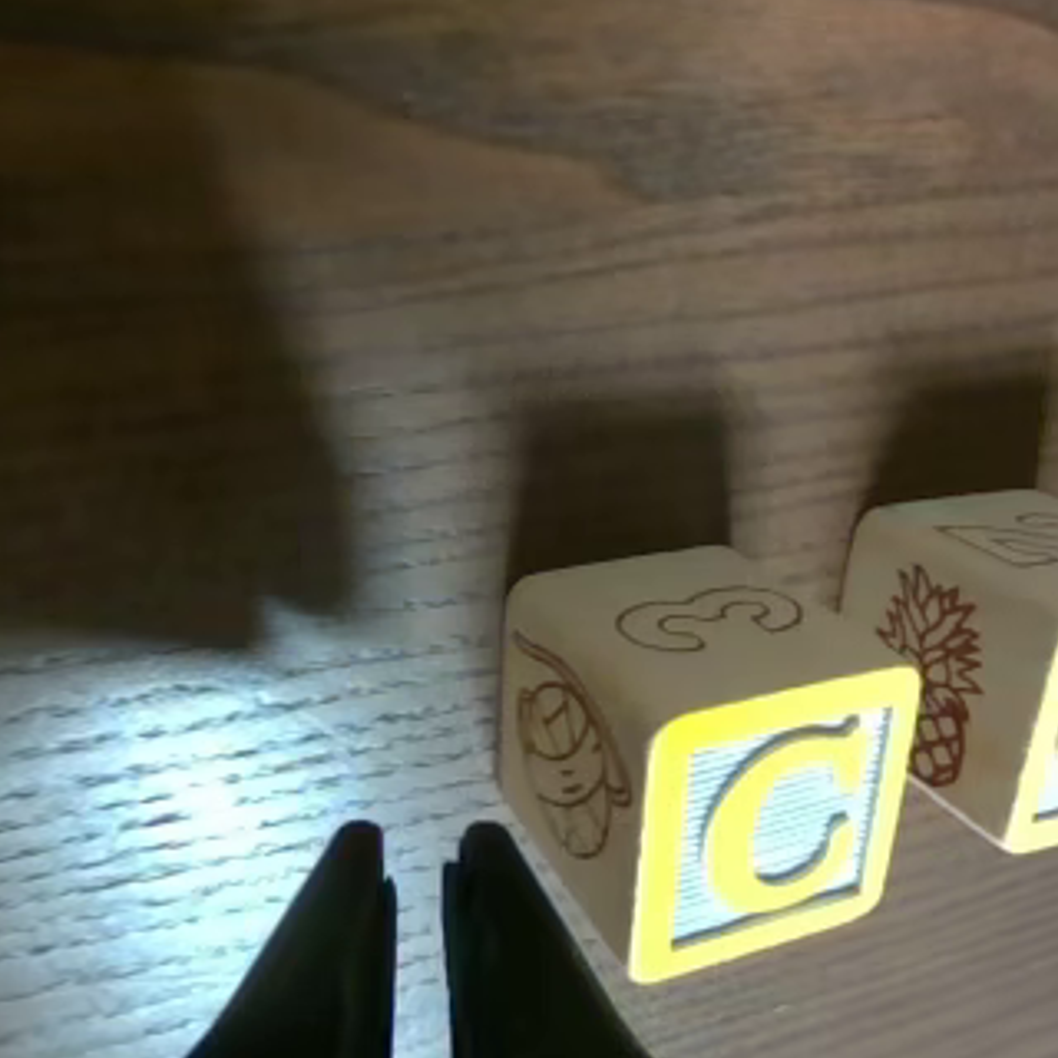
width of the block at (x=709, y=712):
4.3 centimetres
